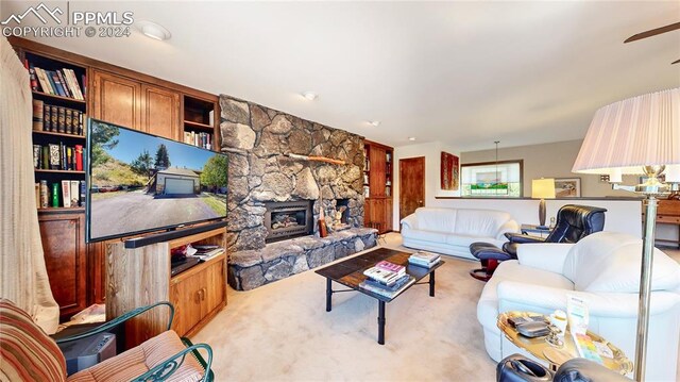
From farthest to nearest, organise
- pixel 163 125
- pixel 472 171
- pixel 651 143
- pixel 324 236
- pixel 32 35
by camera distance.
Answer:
pixel 472 171
pixel 324 236
pixel 163 125
pixel 32 35
pixel 651 143

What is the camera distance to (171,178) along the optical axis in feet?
5.66

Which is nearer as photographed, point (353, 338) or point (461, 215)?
point (353, 338)

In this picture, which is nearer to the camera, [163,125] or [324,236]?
[163,125]

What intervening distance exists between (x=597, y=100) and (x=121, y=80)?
553 cm

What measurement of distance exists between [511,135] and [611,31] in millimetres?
3655

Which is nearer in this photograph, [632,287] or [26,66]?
[632,287]

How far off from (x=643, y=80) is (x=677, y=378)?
281 cm

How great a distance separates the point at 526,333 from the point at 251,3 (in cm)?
239

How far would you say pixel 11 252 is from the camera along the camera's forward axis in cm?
152

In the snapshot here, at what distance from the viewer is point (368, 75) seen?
2.32 m

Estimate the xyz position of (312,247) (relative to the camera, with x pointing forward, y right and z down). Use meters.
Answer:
(3.33, -0.40, 0.83)

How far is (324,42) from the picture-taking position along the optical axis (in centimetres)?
178

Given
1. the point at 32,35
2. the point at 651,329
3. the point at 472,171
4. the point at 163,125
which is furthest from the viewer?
the point at 472,171

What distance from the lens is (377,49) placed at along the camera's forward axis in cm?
188

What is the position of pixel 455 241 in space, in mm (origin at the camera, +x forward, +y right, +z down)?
(3830, 1957, 848)

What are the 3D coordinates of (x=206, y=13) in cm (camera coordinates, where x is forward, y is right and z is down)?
(150, -89, -118)

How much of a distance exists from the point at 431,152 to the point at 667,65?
3.53m

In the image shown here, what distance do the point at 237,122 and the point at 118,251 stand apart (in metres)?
1.98

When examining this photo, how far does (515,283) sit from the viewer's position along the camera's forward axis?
55.2 inches

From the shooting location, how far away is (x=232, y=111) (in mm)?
2918

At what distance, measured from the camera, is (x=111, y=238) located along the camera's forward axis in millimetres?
1358

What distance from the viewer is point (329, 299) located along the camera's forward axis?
2.17 metres
